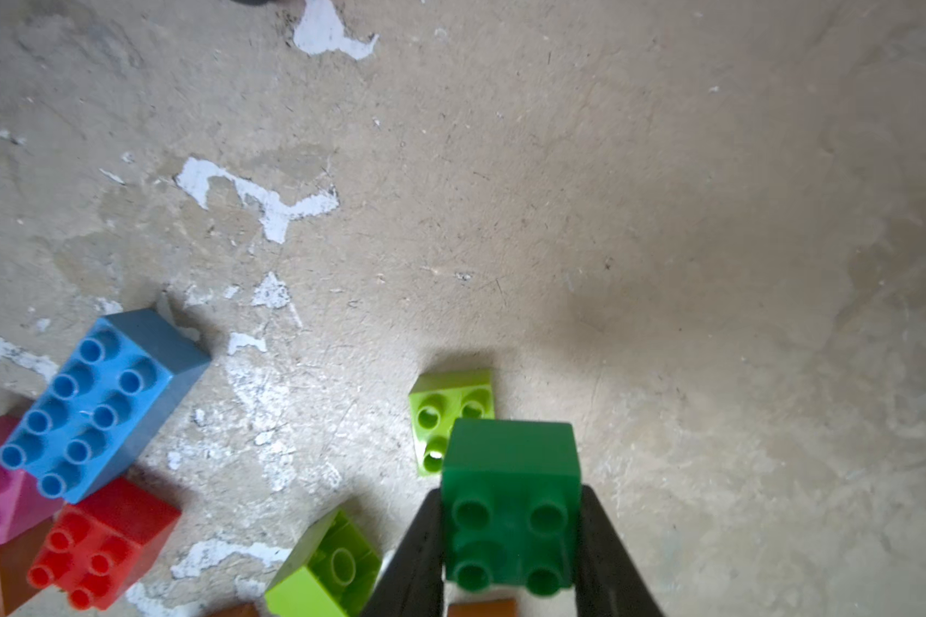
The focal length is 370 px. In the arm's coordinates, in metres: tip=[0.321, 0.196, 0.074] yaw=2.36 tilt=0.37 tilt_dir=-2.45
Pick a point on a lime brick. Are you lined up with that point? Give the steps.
Lime brick: at (448, 404)
Spot straight below the gripper: (507, 509)
Error right in the picture ≈ -0.020 m
Error up in the picture ≈ 0.009 m
Picture right, in the arm's axes = (cos(yaw), sin(yaw)) = (cos(2.36), sin(2.36)) = (-0.710, 0.704)
Picture up, in the arm's axes = (-sin(yaw), cos(yaw)) = (-0.704, -0.710)
Move = error right * picture right + error up * picture up = -0.020 * (-0.710, 0.704) + 0.009 * (-0.704, -0.710) = (0.008, -0.020) m
New position = tip + move = (0.321, 0.196) + (0.008, -0.020) = (0.329, 0.176) m
Distance to move = sqrt(0.008^2 + (-0.020)^2) = 0.022 m
Lined up (within 0.02 m)? 0.022 >= 0.02, so no
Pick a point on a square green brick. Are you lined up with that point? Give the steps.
Square green brick: at (511, 467)
Spot straight below the gripper: (507, 509)
Error right in the picture ≈ 0.001 m
Error up in the picture ≈ 0.016 m
Picture right, in the arm's axes = (cos(yaw), sin(yaw)) = (cos(2.36), sin(2.36)) = (-0.710, 0.704)
Picture up, in the arm's axes = (-sin(yaw), cos(yaw)) = (-0.704, -0.710)
Move = error right * picture right + error up * picture up = 0.001 * (-0.710, 0.704) + 0.016 * (-0.704, -0.710) = (-0.012, -0.011) m
New position = tip + move = (0.321, 0.196) + (-0.012, -0.011) = (0.309, 0.185) m
Distance to move = sqrt((-0.012)^2 + (-0.011)^2) = 0.016 m
Lined up (within 0.02 m)? 0.016 < 0.02, so yes
